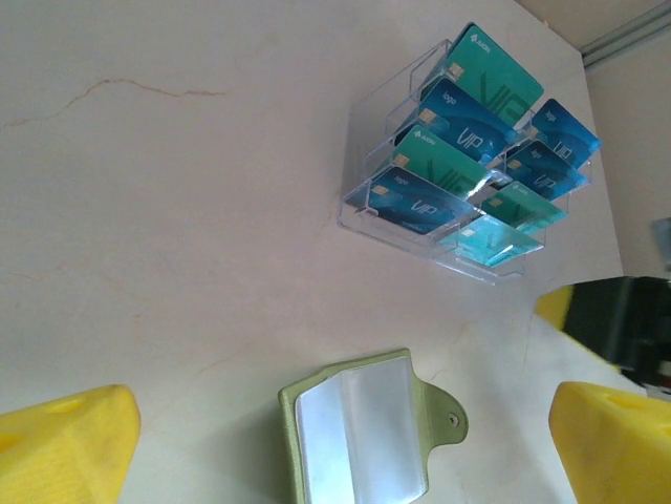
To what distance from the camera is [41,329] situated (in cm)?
18.6

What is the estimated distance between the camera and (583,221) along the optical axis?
1.866 ft

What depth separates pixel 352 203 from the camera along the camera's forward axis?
31.1 cm

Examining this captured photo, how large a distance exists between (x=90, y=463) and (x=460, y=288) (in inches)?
13.22

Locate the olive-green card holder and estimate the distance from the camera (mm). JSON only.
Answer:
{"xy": [367, 433], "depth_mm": 275}

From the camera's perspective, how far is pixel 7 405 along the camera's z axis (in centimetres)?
17.4

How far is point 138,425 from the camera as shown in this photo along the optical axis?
97 millimetres

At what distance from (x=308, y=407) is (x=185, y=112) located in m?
0.184

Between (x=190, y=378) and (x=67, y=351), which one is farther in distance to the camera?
(x=190, y=378)

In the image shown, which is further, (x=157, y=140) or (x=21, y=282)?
(x=157, y=140)

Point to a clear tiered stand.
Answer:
(419, 236)

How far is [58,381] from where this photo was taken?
186 millimetres

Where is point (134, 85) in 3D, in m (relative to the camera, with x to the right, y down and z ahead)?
(-0.114, -0.094, 0.232)

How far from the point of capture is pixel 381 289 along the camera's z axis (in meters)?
0.316

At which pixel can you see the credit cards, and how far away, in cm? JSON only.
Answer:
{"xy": [461, 158], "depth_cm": 28.5}

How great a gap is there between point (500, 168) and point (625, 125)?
567mm

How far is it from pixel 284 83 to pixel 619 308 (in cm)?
27.7

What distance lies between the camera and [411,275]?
33.9cm

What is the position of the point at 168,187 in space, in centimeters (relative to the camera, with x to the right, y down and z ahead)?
(-9.5, -3.6, 23.3)

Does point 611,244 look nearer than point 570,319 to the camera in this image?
No
